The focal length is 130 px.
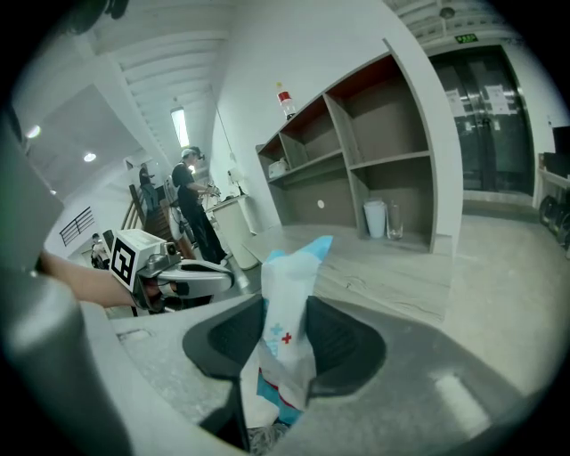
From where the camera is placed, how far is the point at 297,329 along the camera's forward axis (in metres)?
0.089

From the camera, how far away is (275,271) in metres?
0.091

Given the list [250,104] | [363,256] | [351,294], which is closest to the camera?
[351,294]

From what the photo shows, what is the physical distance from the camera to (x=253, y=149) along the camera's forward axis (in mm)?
1139

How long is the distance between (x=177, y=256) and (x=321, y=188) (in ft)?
2.309

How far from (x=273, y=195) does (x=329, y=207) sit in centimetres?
42.3

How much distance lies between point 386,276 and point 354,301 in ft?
0.382

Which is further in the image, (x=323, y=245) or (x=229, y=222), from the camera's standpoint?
(x=229, y=222)

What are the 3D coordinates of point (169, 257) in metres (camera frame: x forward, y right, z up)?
(0.176, -0.188, -0.048)

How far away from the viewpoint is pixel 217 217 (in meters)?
1.300

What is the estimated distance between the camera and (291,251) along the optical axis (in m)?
0.595

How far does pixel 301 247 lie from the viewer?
1.988 feet

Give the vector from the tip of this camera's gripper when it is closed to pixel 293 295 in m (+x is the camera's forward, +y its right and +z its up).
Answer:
(-0.016, 0.012, 0.005)

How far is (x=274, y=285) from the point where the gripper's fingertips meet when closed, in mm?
21

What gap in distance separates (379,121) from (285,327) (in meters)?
0.608

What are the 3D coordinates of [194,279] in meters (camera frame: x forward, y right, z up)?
(0.153, -0.122, -0.068)

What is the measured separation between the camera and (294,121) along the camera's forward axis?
20.59 inches

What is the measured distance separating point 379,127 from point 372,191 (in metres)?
0.249

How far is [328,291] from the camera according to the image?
324 millimetres

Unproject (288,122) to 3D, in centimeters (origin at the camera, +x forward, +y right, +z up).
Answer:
(52.6, 1.0, 48.7)

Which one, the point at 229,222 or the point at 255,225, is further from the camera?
the point at 255,225

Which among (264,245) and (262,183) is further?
(262,183)

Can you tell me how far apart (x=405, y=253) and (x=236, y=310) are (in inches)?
18.77

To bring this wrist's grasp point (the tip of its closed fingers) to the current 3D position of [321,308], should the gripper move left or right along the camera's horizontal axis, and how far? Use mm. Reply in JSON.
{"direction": "right", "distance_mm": 30}

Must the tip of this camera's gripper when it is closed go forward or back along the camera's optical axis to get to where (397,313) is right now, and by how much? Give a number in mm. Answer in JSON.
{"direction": "forward", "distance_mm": 88}

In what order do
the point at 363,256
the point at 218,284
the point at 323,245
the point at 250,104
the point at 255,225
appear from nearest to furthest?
1. the point at 323,245
2. the point at 218,284
3. the point at 363,256
4. the point at 250,104
5. the point at 255,225

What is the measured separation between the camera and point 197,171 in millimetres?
3416
